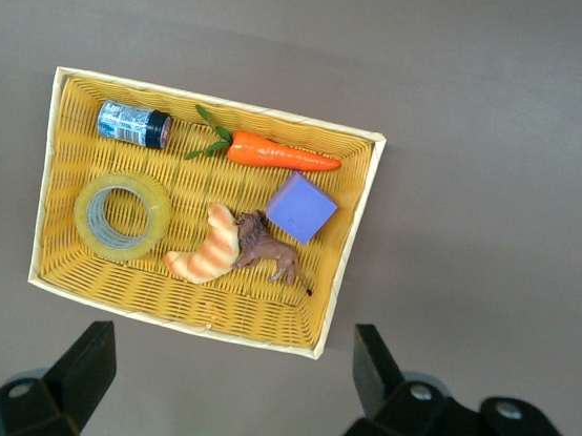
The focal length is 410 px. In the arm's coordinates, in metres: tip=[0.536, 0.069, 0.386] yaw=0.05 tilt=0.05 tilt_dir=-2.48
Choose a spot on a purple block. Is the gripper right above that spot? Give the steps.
Purple block: pixel (300, 207)
Spot straight below the gripper: (266, 188)
Offset right in the picture ~ 0.042 m
Offset up in the picture ~ -0.015 m
Picture right, in the arm's axes = (cos(yaw), sin(yaw)) = (cos(0.05), sin(0.05)) = (0.999, 0.050)
Picture up, in the arm's axes = (-sin(yaw), cos(yaw)) = (-0.050, 0.999)
Move = offset right * picture right + offset up * picture up = 0.042 * (0.999, 0.050) + (-0.015) * (-0.050, 0.999) = (0.043, -0.013) m
Target = tip + move = (0.536, 0.069) + (0.043, -0.013) = (0.579, 0.056) m
Length of the move = sqrt(0.043**2 + (-0.013)**2) = 0.045 m
Lined up (within 0.02 m)? 0.045 >= 0.02, so no
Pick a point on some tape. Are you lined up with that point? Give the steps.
Tape: pixel (107, 242)
Spot straight below the gripper: (266, 188)
Offset right in the picture ~ -0.205 m
Offset up in the picture ~ -0.062 m
Picture right, in the arm's axes = (cos(yaw), sin(yaw)) = (cos(0.05), sin(0.05)) = (0.999, 0.050)
Picture up, in the arm's axes = (-sin(yaw), cos(yaw)) = (-0.050, 0.999)
Move = offset right * picture right + offset up * picture up = -0.205 * (0.999, 0.050) + (-0.062) * (-0.050, 0.999) = (-0.202, -0.072) m
Target = tip + move = (0.536, 0.069) + (-0.202, -0.072) = (0.334, -0.003) m
Length of the move = sqrt((-0.202)**2 + (-0.072)**2) = 0.214 m
Lined up (within 0.02 m)? 0.214 >= 0.02, so no
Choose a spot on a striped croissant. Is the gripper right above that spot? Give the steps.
Striped croissant: pixel (214, 257)
Spot straight below the gripper: (266, 188)
Offset right in the picture ~ -0.067 m
Offset up in the picture ~ -0.085 m
Picture right, in the arm's axes = (cos(yaw), sin(yaw)) = (cos(0.05), sin(0.05)) = (0.999, 0.050)
Picture up, in the arm's axes = (-sin(yaw), cos(yaw)) = (-0.050, 0.999)
Move = offset right * picture right + offset up * picture up = -0.067 * (0.999, 0.050) + (-0.085) * (-0.050, 0.999) = (-0.063, -0.088) m
Target = tip + move = (0.536, 0.069) + (-0.063, -0.088) = (0.473, -0.019) m
Length of the move = sqrt((-0.063)**2 + (-0.088)**2) = 0.108 m
Lined up (within 0.02 m)? 0.108 >= 0.02, so no
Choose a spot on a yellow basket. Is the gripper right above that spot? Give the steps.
Yellow basket: pixel (243, 309)
Spot straight below the gripper: (266, 188)
Offset right in the picture ~ -0.034 m
Offset up in the picture ~ -0.162 m
Picture right, in the arm's axes = (cos(yaw), sin(yaw)) = (cos(0.05), sin(0.05)) = (0.999, 0.050)
Picture up, in the arm's axes = (-sin(yaw), cos(yaw)) = (-0.050, 0.999)
Move = offset right * picture right + offset up * picture up = -0.034 * (0.999, 0.050) + (-0.162) * (-0.050, 0.999) = (-0.026, -0.164) m
Target = tip + move = (0.536, 0.069) + (-0.026, -0.164) = (0.510, -0.095) m
Length of the move = sqrt((-0.026)**2 + (-0.164)**2) = 0.166 m
Lined up (within 0.02 m)? 0.166 >= 0.02, so no
